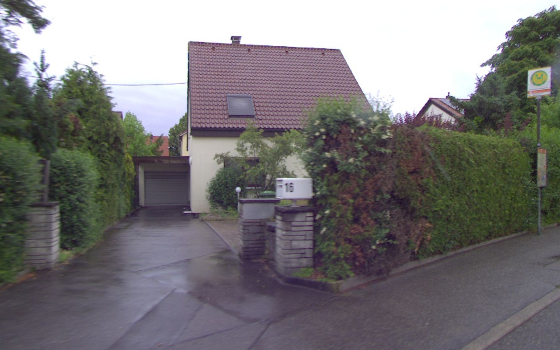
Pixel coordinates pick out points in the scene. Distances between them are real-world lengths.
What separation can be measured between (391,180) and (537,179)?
596 centimetres

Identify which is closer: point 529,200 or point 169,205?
point 529,200

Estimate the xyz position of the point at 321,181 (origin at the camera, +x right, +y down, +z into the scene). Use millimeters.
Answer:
(545, 82, 5607)

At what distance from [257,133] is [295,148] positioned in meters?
11.6

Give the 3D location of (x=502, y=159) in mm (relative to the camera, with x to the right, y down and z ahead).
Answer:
(4177, -295, 8176)

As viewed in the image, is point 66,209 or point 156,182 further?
point 156,182

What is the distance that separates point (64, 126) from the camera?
9.39m

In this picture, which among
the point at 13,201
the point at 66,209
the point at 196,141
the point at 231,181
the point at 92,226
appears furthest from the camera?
the point at 196,141

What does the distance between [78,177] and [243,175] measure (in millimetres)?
8724

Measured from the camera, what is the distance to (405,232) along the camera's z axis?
688cm

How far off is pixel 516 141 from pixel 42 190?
31.5 feet

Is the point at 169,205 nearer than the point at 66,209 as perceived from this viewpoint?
No

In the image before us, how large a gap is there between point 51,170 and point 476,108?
13.3m

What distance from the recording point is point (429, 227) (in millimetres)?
6365

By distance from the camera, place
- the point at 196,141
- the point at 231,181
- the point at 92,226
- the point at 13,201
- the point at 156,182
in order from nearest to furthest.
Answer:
1. the point at 13,201
2. the point at 92,226
3. the point at 231,181
4. the point at 196,141
5. the point at 156,182

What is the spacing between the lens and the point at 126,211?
18697 mm

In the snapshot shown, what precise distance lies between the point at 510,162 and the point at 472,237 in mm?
1894

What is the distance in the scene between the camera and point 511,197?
28.0ft

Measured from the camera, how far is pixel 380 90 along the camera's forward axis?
5.62 m

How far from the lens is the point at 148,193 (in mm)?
23610

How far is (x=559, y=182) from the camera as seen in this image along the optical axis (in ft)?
35.1

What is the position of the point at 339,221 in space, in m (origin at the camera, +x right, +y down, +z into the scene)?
(0.73, 0.56, 5.29)

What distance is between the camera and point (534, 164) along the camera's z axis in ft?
31.9
